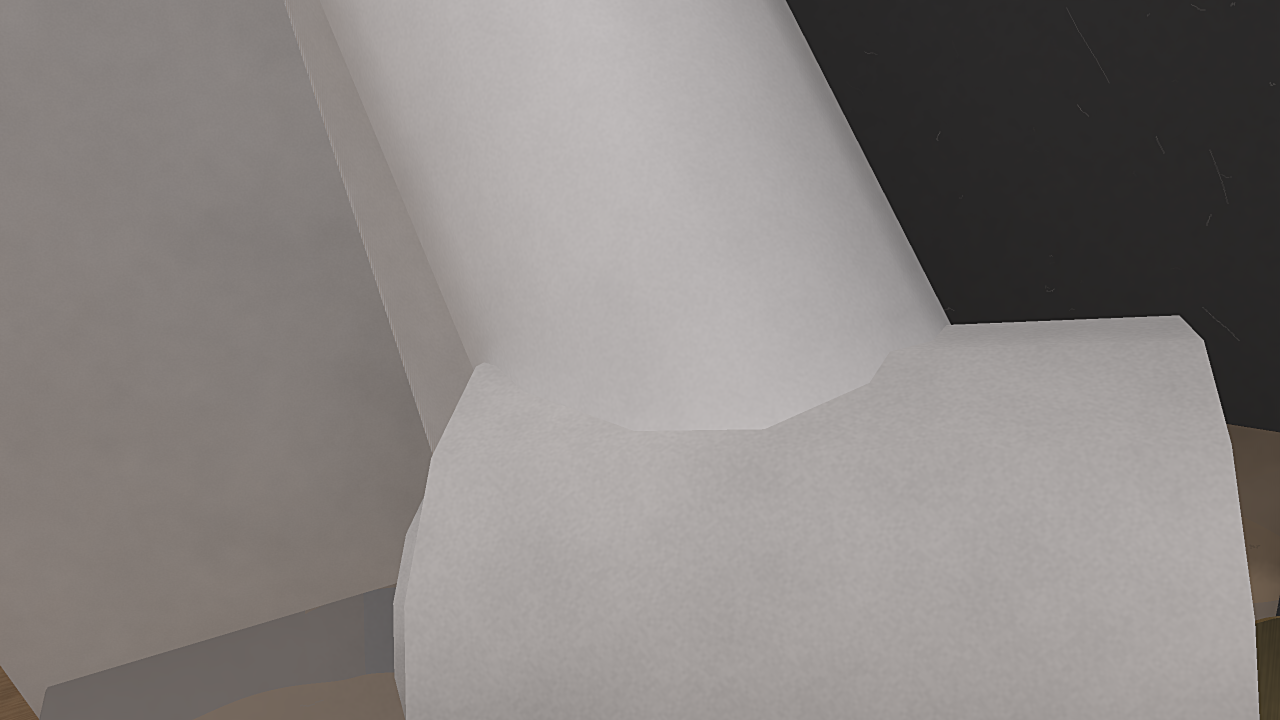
Operator: the depth at pixel (314, 6), in centimeters? Digits only.
Robot: 28.4
Operator: the depth at pixel (1075, 297), in centimeters? Digits only.
Robot: 44.0
Operator: the depth at pixel (517, 345), in centimeters? Digits only.
Robot: 19.6
Operator: the depth at pixel (1130, 366), in centimeters? Digits only.
Robot: 17.4
